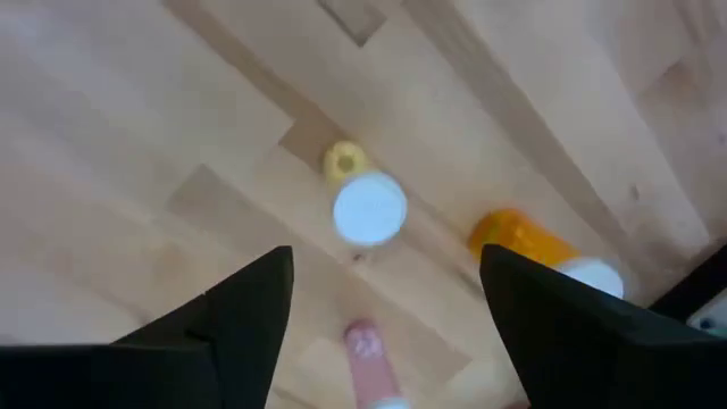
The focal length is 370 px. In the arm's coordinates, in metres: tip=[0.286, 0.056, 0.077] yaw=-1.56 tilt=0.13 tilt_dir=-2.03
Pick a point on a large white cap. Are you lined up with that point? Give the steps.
Large white cap: at (369, 206)
Spot straight below the gripper: (386, 229)
Offset right in the image: about -0.006 m
Offset up in the image: about 0.009 m
Image right, in the arm's axes = (cos(yaw), sin(yaw)) = (cos(-1.56), sin(-1.56)) = (0.011, -1.000)
Image up, in the arm's axes = (-sin(yaw), cos(yaw)) = (1.000, 0.011)
Move = offset right * image right + offset up * image up = -0.006 * (0.011, -1.000) + 0.009 * (1.000, 0.011) = (0.009, 0.006) m
Target = tip + move = (0.286, 0.056) + (0.009, 0.006) = (0.295, 0.062) m
Distance to move = sqrt(0.009^2 + 0.006^2) = 0.011 m
Lined up (within 0.02 m)? 0.011 < 0.02, so yes
